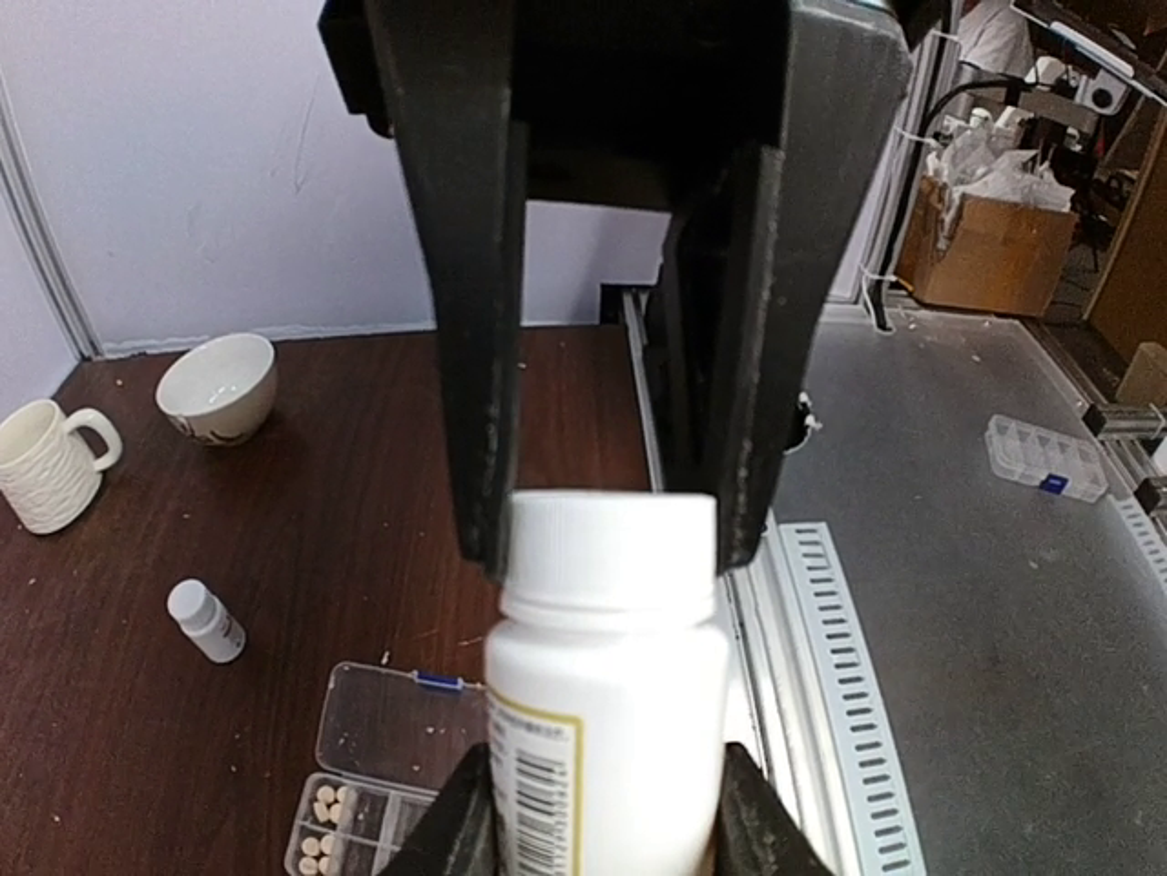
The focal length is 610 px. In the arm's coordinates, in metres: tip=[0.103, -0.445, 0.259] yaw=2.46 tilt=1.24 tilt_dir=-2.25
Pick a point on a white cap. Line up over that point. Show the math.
White cap: at (602, 561)
Where the gripper would land: (606, 775)
Offset right in the image ≈ 0.000 m
Offset up in the image ≈ 0.009 m
Image right, in the arm's axes = (cos(yaw), sin(yaw)) = (cos(2.46), sin(2.46)) = (-0.777, 0.630)
Image up, in the arm's axes = (-sin(yaw), cos(yaw)) = (-0.630, -0.777)
Move = offset right × image right + offset up × image up = 0.000 × (-0.777, 0.630) + 0.009 × (-0.630, -0.777) = (-0.006, -0.007) m
Goal = tip + move = (0.103, -0.445) + (-0.006, -0.007) = (0.097, -0.452) m
Distance to move = √((-0.006)² + (-0.007)²) = 0.009 m
Lined up to begin with (within 0.02 m)? 0.009 < 0.02, so yes
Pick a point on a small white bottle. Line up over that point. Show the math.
Small white bottle: at (208, 625)
Where the gripper would land: (606, 775)
Offset right in the image ≈ -0.250 m
Offset up in the image ≈ 0.128 m
Image right, in the arm's axes = (cos(yaw), sin(yaw)) = (cos(2.46), sin(2.46)) = (-0.777, 0.630)
Image up, in the arm's axes = (-sin(yaw), cos(yaw)) = (-0.630, -0.777)
Move = offset right × image right + offset up × image up = -0.250 × (-0.777, 0.630) + 0.128 × (-0.630, -0.777) = (0.114, -0.257) m
Goal = tip + move = (0.103, -0.445) + (0.114, -0.257) = (0.217, -0.702) m
Distance to move = √(0.114² + (-0.257)²) = 0.281 m
Lined up to begin with (within 0.02 m)? 0.281 ≥ 0.02, so no
